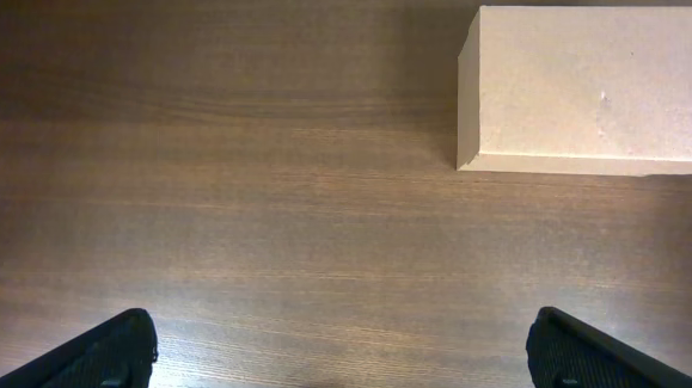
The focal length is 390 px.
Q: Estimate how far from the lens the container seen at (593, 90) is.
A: Around 12.6 inches
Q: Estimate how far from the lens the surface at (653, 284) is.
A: Around 15.5 inches
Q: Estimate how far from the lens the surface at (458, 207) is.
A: Around 16.6 inches
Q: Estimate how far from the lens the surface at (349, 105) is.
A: Around 17.6 inches
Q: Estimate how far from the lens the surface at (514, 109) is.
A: Around 12.8 inches
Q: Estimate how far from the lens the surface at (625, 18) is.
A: Around 12.8 inches
